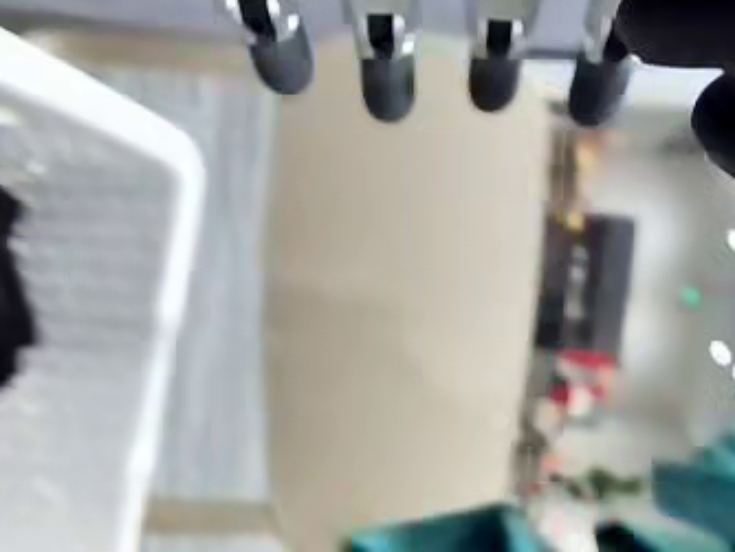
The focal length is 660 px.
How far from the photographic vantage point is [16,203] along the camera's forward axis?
0.332 m

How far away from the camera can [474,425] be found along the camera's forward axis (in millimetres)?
468

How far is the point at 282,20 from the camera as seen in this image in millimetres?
130

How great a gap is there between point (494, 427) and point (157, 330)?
0.811 feet

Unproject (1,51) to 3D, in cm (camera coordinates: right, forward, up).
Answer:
(-13.2, 25.2, 8.2)

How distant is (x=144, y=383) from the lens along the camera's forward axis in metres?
0.350

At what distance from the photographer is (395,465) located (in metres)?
0.460

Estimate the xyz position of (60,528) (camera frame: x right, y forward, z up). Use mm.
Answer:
(-156, 360, -129)

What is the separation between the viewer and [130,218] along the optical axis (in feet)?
1.117

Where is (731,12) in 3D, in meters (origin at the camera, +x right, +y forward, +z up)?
(0.033, 0.056, 0.024)

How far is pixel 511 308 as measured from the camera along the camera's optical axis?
0.461m

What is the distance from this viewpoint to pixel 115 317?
1.140 ft

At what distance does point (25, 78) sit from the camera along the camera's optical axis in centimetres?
26.6
